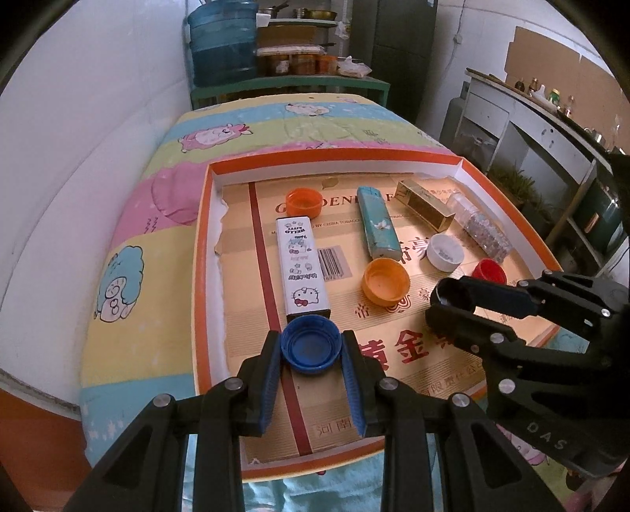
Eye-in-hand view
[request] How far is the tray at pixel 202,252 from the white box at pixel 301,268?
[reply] roughly 0.061 m
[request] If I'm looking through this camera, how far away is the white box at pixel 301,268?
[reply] roughly 0.145 m
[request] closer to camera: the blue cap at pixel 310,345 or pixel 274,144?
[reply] the blue cap at pixel 310,345
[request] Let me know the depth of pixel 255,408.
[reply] roughly 0.069 m
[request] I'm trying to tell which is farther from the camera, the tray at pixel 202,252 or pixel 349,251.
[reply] pixel 349,251
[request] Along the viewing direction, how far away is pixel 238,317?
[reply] roughly 0.137 m
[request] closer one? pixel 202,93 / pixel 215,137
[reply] pixel 215,137
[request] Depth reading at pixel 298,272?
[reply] roughly 0.143 m
